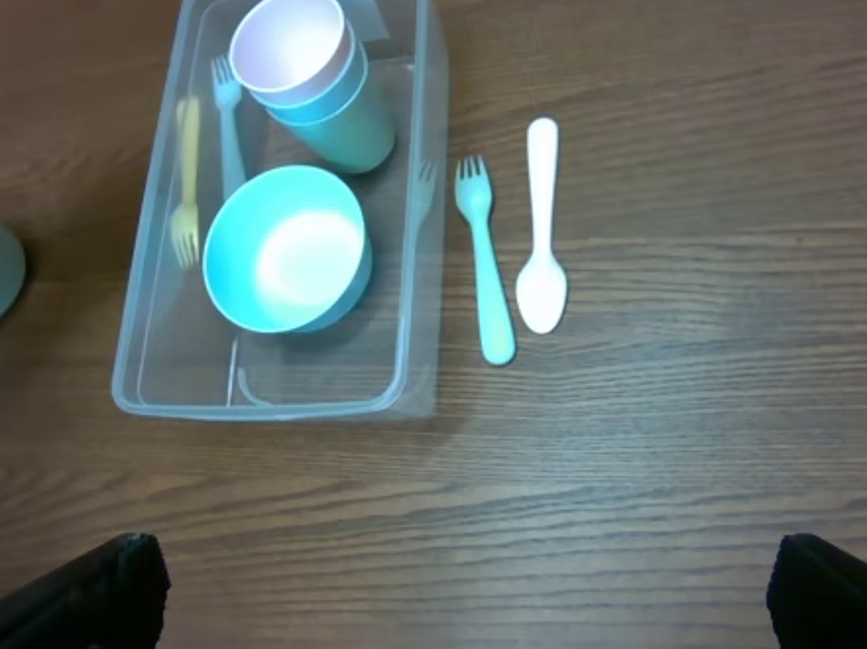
**Suppose the image is cut down the middle and the two halves trade places. Would the pink cup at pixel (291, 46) then sit in the right-hand half?**
Yes

**Which way, right or left, should you tell someone standing in front of the camera and facing it to turn so the pink cup is straight ahead?**
Right

